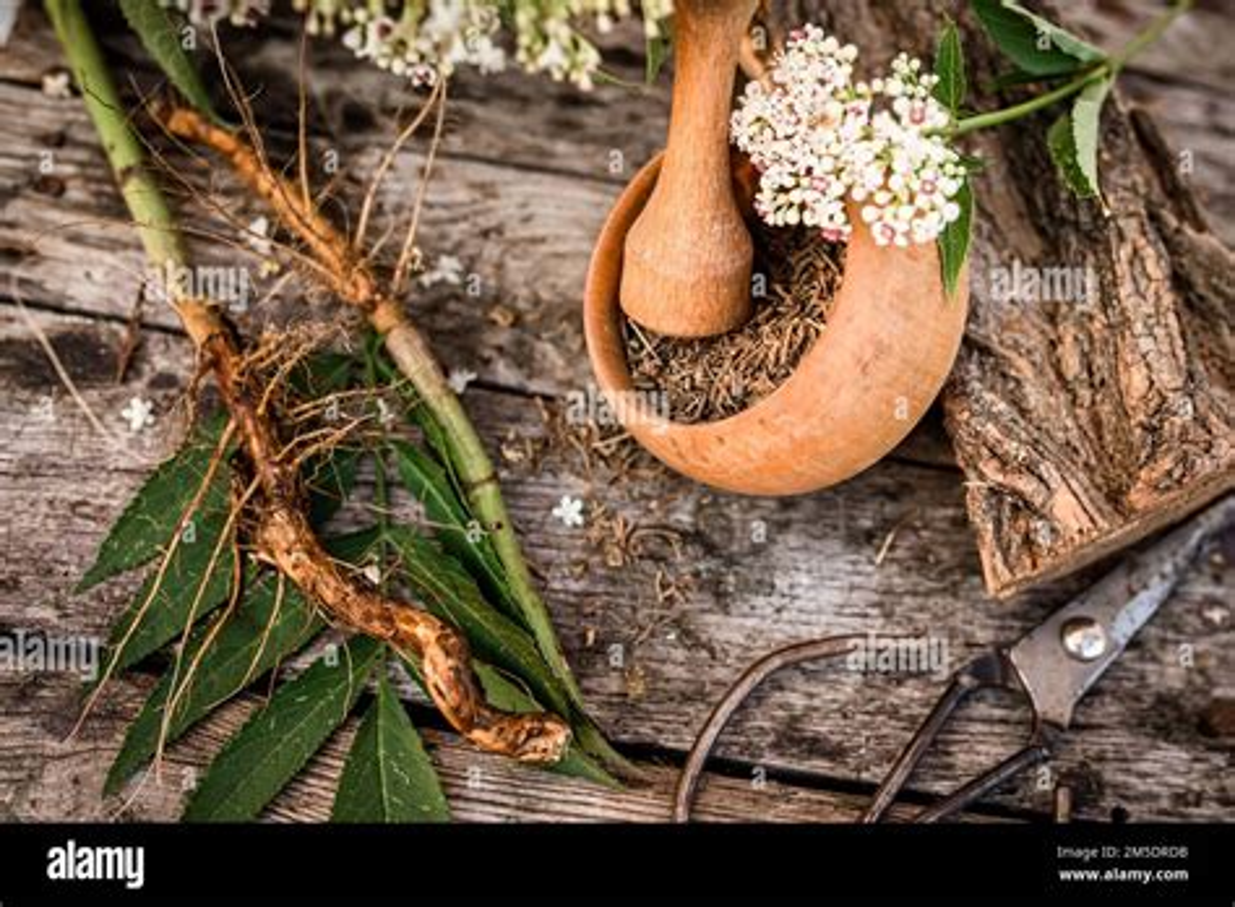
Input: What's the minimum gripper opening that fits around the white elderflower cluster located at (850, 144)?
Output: About 67 mm
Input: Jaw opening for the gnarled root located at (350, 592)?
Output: About 14 mm
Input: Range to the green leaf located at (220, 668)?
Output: About 703 mm
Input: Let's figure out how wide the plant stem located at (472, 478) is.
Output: About 9 mm
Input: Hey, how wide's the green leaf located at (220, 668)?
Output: About 22 mm
